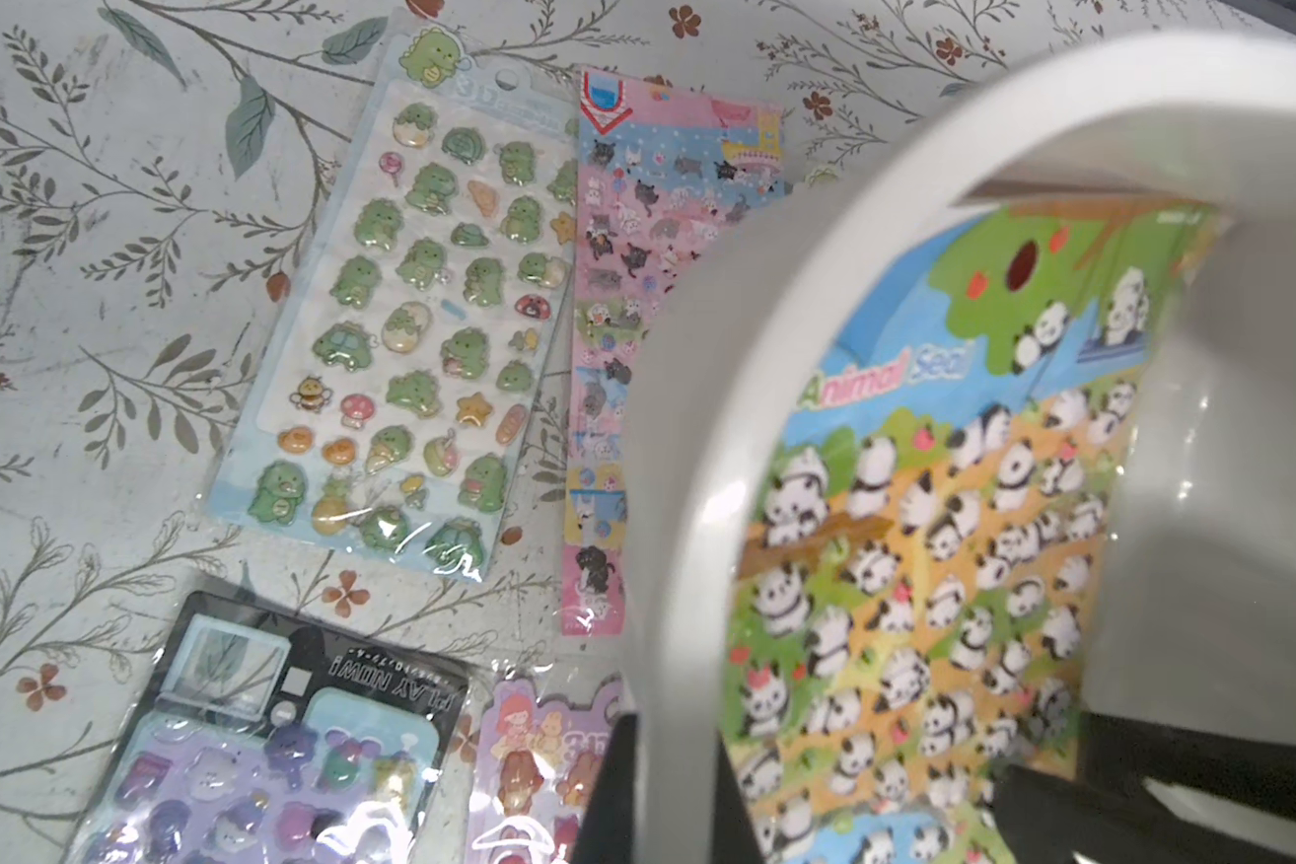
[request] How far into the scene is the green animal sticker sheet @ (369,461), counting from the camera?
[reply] 9.3 inches
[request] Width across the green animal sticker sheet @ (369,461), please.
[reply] 3.7 inches
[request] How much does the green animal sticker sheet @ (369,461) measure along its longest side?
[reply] 7.5 inches
